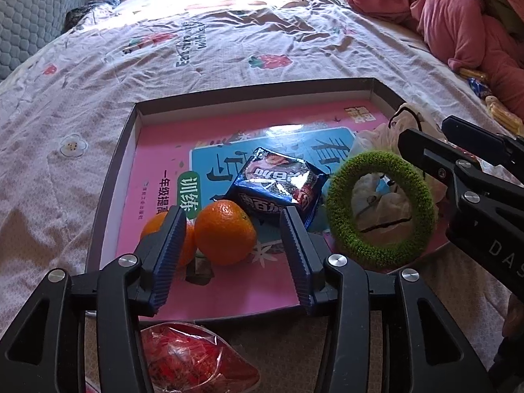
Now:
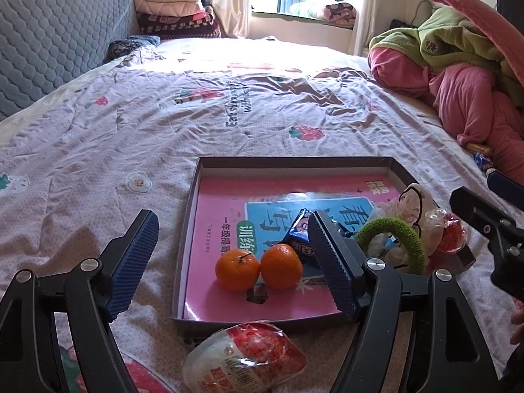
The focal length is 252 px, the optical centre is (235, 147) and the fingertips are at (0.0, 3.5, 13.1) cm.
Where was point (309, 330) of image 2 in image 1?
[270, 323]
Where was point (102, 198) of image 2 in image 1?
[36, 172]
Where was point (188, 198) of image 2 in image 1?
[113, 154]
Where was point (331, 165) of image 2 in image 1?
[300, 92]
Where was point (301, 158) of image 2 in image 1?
[257, 86]
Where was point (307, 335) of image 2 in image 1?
[269, 330]
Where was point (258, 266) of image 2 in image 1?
[192, 234]
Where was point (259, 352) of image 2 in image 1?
[170, 374]
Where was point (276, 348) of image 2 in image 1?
[200, 366]
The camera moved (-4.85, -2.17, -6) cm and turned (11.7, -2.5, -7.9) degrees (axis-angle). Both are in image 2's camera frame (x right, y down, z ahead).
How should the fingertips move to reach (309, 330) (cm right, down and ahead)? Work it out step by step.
Match in image 1: (270, 323)
Lens distortion: too large to triangulate
Estimated depth ~ 15.0 cm
Right of the camera ~ 5.7 cm
Down from the camera ~ 14.1 cm
From the fingertips = (right, down, depth) - fingertips = (5.7, 14.1, 15.0) - (0.0, 3.5, 13.1) = (5.7, 10.6, 1.9) cm
Would the fingertips close on that exact spot? no
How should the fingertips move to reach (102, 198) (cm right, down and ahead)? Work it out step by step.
Match in image 1: (36, 172)
Lens distortion: too large to triangulate
Estimated depth ~ 26.7 cm
Right of the camera ~ -16.0 cm
Down from the camera ~ 6.1 cm
From the fingertips = (right, down, depth) - fingertips = (-16.0, 6.1, 26.7) - (0.0, 3.5, 13.1) = (-16.0, 2.6, 13.6) cm
Would the fingertips close on that exact spot? no
